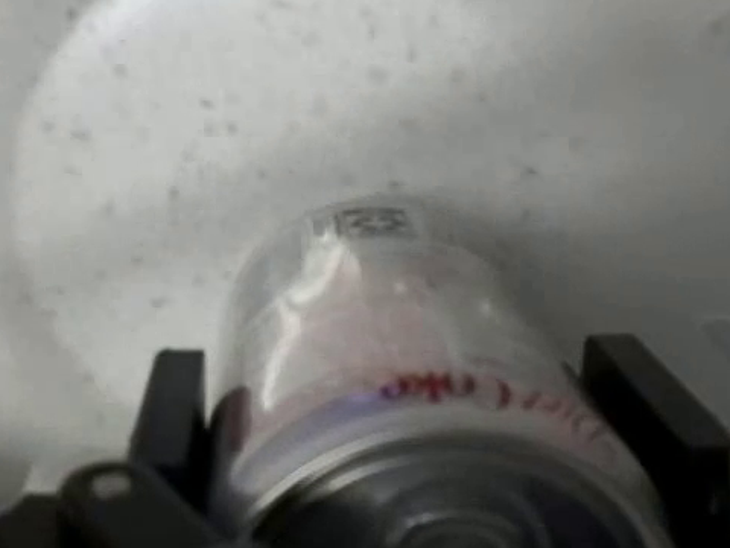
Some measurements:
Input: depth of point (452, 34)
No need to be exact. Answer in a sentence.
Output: From the viewpoint of this photo, point (452, 34) is 21 centimetres away.
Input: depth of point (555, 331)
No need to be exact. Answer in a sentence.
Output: From the viewpoint of this photo, point (555, 331) is 23 centimetres away.
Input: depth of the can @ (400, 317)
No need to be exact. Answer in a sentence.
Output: From the viewpoint of this photo, the can @ (400, 317) is 15 centimetres away.
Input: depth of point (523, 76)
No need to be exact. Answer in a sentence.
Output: From the viewpoint of this photo, point (523, 76) is 21 centimetres away.
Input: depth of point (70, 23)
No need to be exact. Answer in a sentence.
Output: From the viewpoint of this photo, point (70, 23) is 21 centimetres away.
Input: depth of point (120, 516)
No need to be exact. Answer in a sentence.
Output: From the viewpoint of this photo, point (120, 516) is 11 centimetres away.
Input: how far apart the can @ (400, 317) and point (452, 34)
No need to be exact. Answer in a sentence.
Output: The 3D distance between the can @ (400, 317) and point (452, 34) comes to 8 centimetres.
